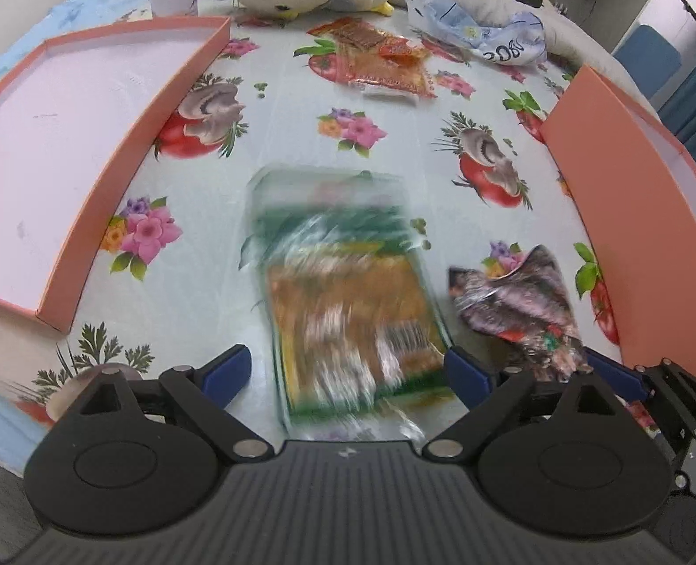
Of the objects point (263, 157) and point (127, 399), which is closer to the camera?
point (127, 399)

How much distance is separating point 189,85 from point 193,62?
2.2 cm

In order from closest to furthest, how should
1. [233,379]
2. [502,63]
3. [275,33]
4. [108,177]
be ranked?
[233,379], [108,177], [275,33], [502,63]

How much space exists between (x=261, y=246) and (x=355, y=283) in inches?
2.31

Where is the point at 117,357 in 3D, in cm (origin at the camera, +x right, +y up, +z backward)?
(-12.2, -4.1, -14.0)

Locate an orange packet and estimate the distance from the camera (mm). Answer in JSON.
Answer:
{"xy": [380, 62], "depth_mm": 302}

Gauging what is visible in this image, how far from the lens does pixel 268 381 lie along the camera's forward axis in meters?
0.16

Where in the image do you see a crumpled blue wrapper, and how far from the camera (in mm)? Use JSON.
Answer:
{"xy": [490, 36], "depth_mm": 362}

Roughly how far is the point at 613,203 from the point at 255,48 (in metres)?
0.40

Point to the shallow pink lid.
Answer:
[75,128]

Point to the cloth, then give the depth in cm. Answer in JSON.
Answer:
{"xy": [301, 142], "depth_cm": 23.2}

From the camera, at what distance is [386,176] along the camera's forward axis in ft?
0.77

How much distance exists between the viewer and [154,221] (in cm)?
17.9

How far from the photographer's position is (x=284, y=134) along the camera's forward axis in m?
0.23

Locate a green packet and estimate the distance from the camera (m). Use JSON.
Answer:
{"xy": [349, 300], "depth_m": 0.182}

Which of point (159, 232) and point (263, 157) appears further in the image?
point (263, 157)

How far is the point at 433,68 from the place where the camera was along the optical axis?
0.33m

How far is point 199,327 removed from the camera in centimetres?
16.0

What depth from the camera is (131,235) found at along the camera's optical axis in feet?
0.56

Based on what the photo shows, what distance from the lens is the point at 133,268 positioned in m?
0.16

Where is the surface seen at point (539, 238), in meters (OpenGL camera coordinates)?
(0.163, 0.037, -0.246)

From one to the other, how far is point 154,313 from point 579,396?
0.19 meters
